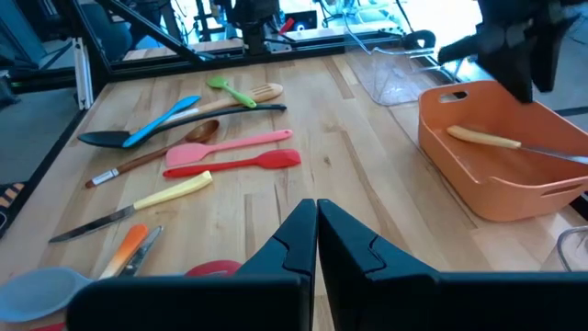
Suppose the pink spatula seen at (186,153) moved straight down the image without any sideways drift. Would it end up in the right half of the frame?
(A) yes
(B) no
B
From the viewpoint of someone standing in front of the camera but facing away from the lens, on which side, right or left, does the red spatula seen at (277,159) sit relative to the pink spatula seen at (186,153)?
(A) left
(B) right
B
